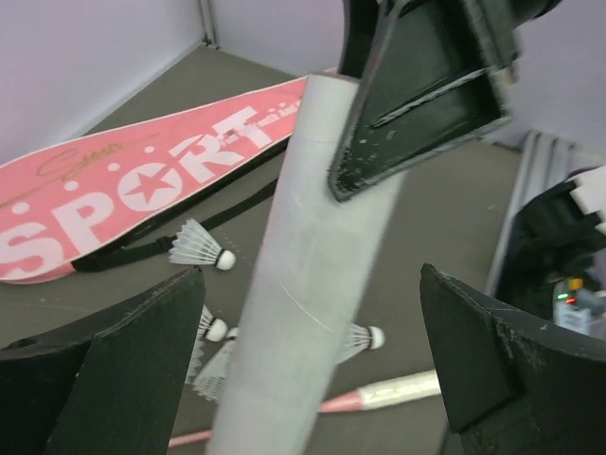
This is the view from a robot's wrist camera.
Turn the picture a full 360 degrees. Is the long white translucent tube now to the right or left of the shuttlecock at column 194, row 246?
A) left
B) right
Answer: B
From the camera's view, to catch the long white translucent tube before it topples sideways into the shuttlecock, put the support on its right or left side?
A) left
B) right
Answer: A
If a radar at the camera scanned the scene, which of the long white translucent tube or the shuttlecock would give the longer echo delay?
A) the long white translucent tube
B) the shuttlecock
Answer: B
